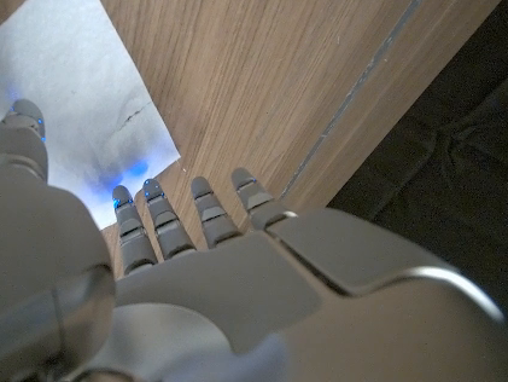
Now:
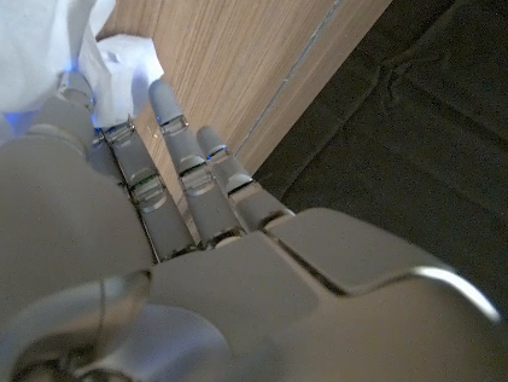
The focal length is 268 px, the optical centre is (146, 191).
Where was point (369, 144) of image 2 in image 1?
[433, 214]
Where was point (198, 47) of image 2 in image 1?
[224, 89]
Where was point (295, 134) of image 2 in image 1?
[343, 199]
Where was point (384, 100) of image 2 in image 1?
[445, 167]
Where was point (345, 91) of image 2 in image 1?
[398, 156]
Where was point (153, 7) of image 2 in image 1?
[182, 51]
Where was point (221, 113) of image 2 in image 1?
[252, 157]
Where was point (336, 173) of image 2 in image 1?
hidden
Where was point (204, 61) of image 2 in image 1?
[231, 103]
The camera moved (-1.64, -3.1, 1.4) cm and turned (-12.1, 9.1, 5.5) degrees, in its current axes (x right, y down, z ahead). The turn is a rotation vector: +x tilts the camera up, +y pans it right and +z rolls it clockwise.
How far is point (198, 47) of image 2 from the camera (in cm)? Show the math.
Same point in image 1: (224, 89)
Lens distortion: small, but non-square pixels can throw off triangulation
Depth by eye ~ 18.9 cm
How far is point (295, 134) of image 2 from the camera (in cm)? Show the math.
Same point in image 1: (343, 199)
Lens distortion: small, but non-square pixels can throw off triangulation
Depth by eye ~ 62.9 cm
